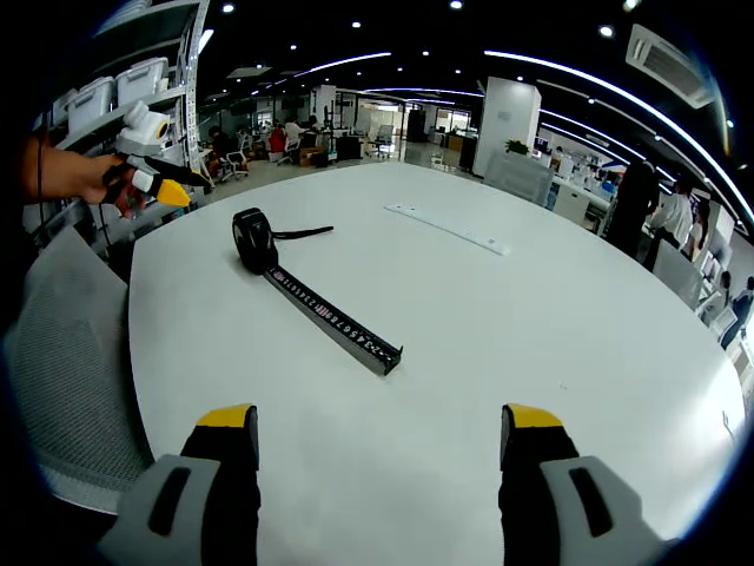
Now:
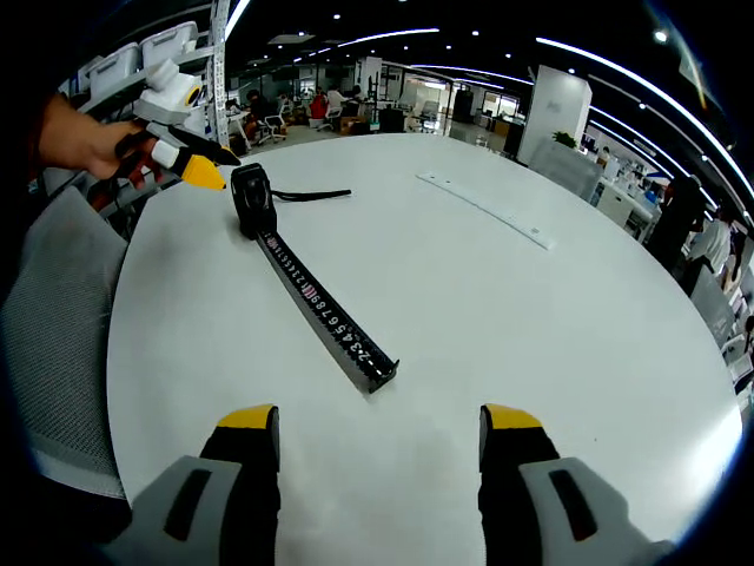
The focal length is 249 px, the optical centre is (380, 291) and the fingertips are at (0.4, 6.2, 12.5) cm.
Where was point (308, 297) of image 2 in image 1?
[322, 315]
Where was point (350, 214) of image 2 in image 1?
[337, 246]
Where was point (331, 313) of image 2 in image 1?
[344, 323]
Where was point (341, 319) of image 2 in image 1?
[353, 327]
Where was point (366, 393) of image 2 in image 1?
[382, 385]
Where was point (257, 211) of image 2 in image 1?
[261, 250]
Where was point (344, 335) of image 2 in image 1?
[358, 337]
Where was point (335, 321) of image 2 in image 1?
[348, 329]
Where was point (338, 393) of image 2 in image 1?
[356, 393]
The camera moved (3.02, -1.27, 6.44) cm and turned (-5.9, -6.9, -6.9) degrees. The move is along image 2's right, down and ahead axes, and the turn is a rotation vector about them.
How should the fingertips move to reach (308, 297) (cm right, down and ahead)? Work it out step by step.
In image 1: (322, 315)
Lens distortion: small
Corrected for the turn = (322, 315) rotated by (5.9, 6.9, 6.9) degrees = (352, 284)
Shift in x = 352 - 308 = 44 px
Pixels from centre = 352 - 380 = -28 px
Depth = (focal length * move right - pixels from centre * move ahead) / shift = (249 * 3.02 - (-28) * 6.44) / 44 = (751.98 - (-180.32)) / 44 = 932.3 / 44 = 21.2 cm
Right of the camera ≈ -6.4 cm
Down from the camera ≈ 0.5 cm
Offset = (right, down, depth) - fingertips = (-6.4, 0.5, 21.2) - (0.4, 6.2, 12.5) = (-6.8, -5.7, 8.7) cm
Between the fingers? no
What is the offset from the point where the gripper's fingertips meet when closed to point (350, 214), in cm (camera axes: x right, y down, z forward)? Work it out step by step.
In image 1: (337, 246)
Lens distortion: small
Corrected for the turn = (337, 246) rotated by (5.9, 6.9, 6.9) degrees = (374, 217)
Shift in x = 374 - 350 = 24 px
Pixels from centre = 374 - 380 = -6 px
Depth = (focal length * move right - pixels from centre * move ahead) / shift = (249 * 3.02 - (-6) * 6.44) / 24 = (751.98 - (-38.64)) / 24 = 790.62 / 24 = 32.9 cm
Right of the camera ≈ -4.2 cm
Down from the camera ≈ -10.7 cm
Offset = (right, down, depth) - fingertips = (-4.2, -10.7, 32.9) - (0.4, 6.2, 12.5) = (-4.6, -16.9, 20.4) cm
Between the fingers? no
